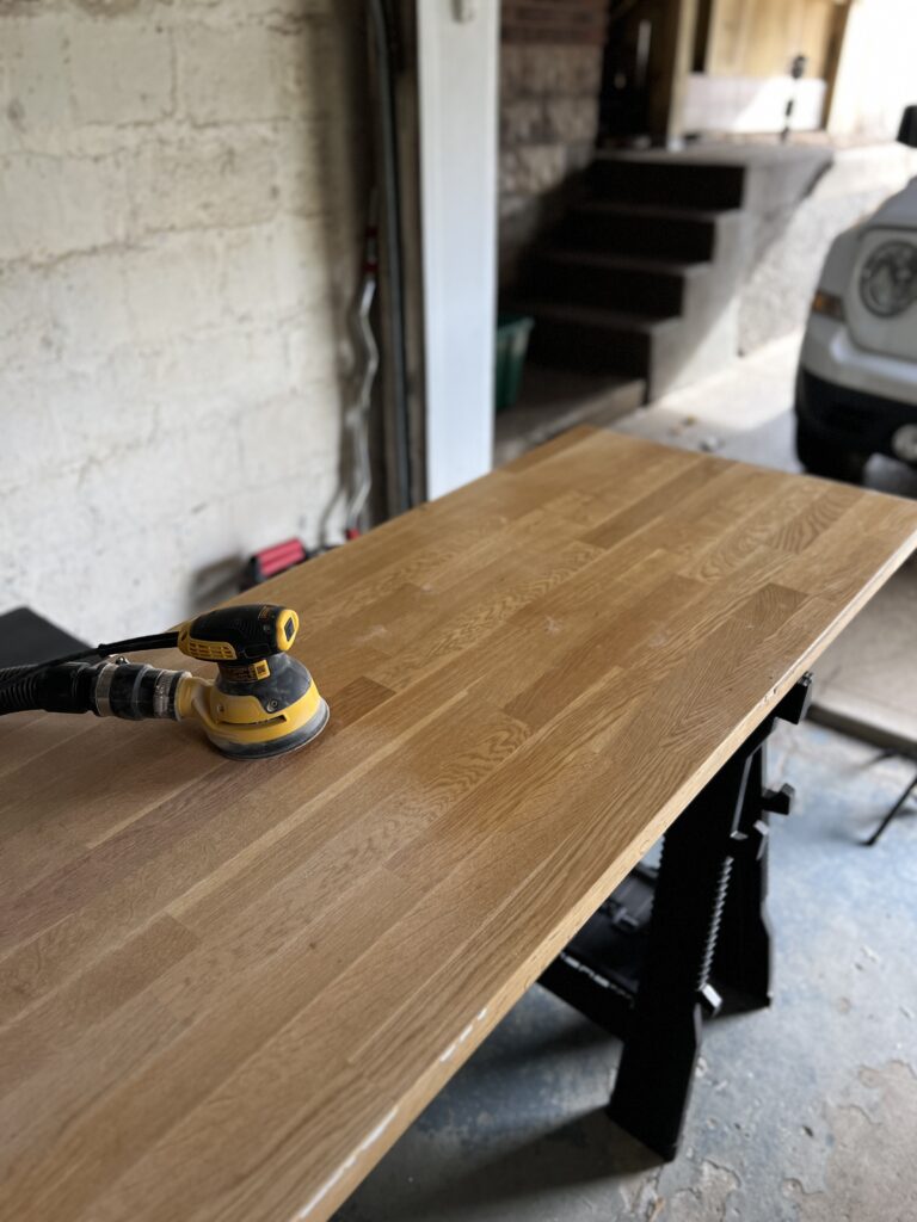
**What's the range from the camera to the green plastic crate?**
4.87 metres.

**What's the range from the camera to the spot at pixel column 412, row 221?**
3.85 metres.

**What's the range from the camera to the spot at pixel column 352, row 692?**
2.66 metres.

